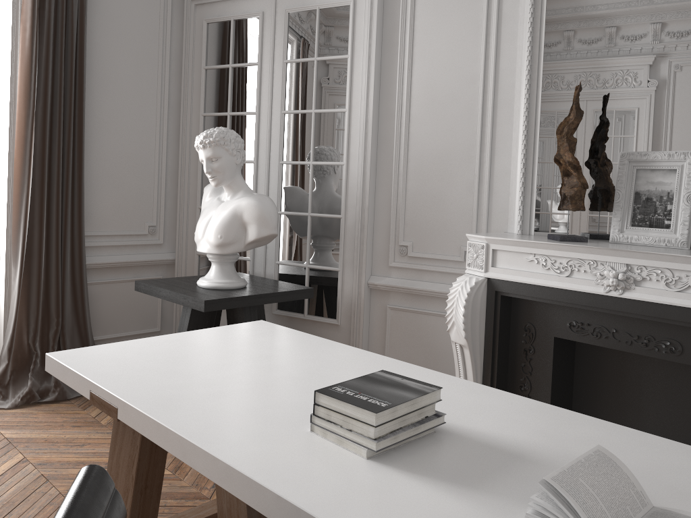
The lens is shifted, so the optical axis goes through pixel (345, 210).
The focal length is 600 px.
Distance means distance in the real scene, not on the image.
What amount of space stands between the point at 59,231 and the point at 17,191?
1.09 feet

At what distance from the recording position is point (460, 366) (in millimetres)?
2959

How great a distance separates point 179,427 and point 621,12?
8.74ft

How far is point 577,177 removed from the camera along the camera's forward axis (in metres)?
2.78

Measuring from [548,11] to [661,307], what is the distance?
1.62 m

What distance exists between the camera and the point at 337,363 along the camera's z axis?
201 cm

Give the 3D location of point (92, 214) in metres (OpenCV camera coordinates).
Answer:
(-1.71, 0.03, 4.03)

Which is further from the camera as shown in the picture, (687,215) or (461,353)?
(461,353)

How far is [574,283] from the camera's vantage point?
8.54 ft

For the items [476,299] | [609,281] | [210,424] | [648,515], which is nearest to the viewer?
[648,515]

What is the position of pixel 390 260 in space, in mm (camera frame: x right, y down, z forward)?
(273, 301, 3631)

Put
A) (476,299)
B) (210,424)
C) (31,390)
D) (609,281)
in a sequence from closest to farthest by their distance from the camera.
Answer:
1. (210,424)
2. (609,281)
3. (476,299)
4. (31,390)

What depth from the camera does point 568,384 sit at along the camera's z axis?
2942 millimetres

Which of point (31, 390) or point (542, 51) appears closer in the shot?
point (542, 51)

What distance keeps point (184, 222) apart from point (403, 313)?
179 centimetres

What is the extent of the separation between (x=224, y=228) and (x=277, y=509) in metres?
2.29

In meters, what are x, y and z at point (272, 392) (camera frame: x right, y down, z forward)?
(-0.21, 0.52, 1.69)

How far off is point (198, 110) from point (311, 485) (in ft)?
11.6

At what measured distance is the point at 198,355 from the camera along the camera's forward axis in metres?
2.02

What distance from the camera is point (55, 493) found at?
2.52m

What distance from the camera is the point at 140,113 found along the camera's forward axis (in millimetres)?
4236

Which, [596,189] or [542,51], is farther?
[542,51]

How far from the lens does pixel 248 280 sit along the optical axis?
12.3ft
